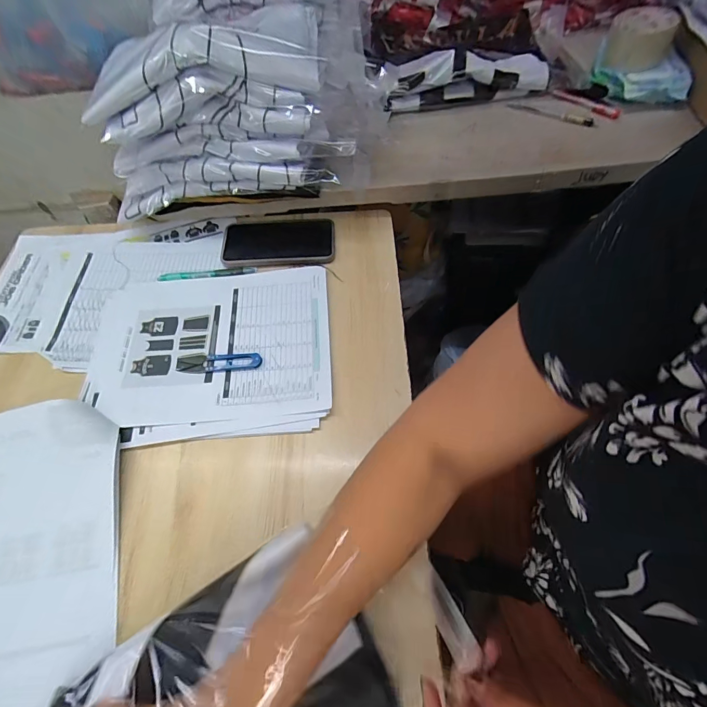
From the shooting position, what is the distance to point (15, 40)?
21.09 inches

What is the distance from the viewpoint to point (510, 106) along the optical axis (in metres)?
0.601

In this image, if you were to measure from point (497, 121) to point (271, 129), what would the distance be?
36.4 cm

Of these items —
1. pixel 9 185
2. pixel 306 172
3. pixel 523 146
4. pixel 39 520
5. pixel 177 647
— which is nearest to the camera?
pixel 177 647

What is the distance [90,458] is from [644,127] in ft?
2.772

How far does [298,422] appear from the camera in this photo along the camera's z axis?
0.426 metres

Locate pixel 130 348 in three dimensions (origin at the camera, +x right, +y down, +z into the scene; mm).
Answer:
(-286, -6, 480)

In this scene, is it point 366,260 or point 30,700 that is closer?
point 30,700

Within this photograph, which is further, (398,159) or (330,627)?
(398,159)

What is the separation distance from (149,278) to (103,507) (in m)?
0.311

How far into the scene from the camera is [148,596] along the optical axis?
0.345 meters

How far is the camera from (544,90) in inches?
23.43

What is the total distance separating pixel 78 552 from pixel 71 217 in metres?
1.460

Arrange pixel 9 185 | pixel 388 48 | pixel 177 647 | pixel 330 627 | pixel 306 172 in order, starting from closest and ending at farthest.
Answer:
pixel 330 627 → pixel 177 647 → pixel 306 172 → pixel 388 48 → pixel 9 185

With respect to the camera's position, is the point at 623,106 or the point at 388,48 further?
the point at 388,48

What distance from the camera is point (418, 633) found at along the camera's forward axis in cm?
33.3

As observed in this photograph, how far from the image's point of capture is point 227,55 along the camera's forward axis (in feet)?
1.373

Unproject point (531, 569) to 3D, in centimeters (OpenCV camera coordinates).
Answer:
(16.8, 20.4, 35.4)

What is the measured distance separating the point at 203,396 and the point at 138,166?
329mm

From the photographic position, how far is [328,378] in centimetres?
45.0

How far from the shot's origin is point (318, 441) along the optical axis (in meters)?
0.421

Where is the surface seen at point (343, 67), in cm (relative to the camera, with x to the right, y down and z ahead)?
(-1.3, -38.2, 49.9)

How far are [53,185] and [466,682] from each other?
1.691 metres
